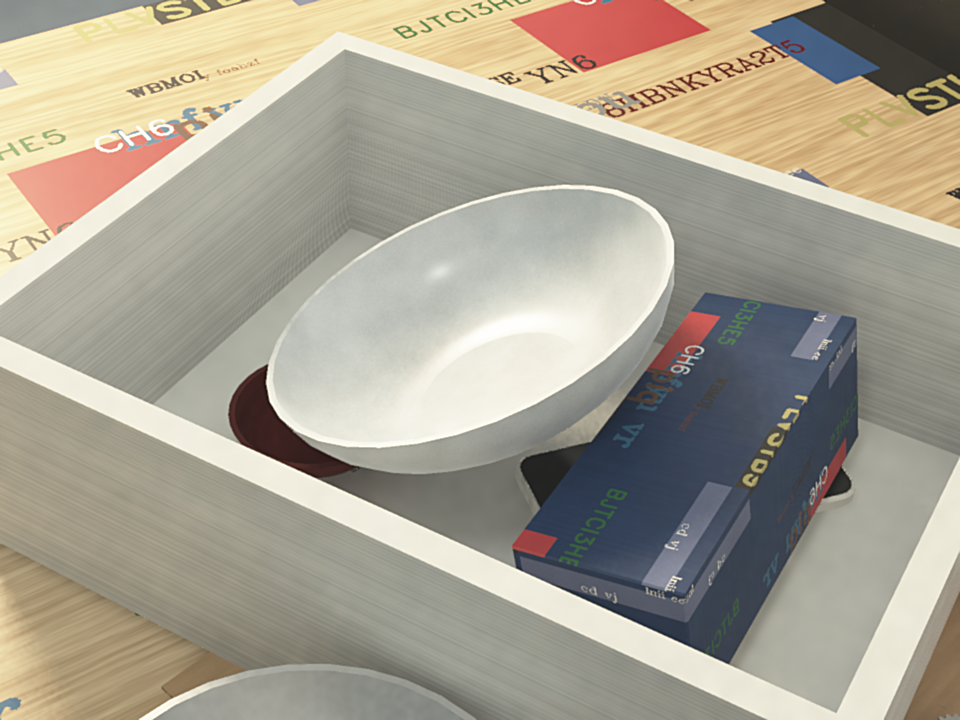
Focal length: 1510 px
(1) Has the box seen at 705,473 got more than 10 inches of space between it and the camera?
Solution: yes
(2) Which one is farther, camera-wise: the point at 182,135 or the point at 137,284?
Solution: The point at 182,135 is further away.
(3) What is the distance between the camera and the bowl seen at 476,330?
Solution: 29.3 inches from the camera.
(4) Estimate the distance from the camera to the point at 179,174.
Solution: 27.9 inches from the camera.
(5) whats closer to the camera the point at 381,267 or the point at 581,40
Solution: Should be the point at 381,267.
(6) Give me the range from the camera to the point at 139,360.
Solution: 28.9 inches.
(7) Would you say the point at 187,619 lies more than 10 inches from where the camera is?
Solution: yes
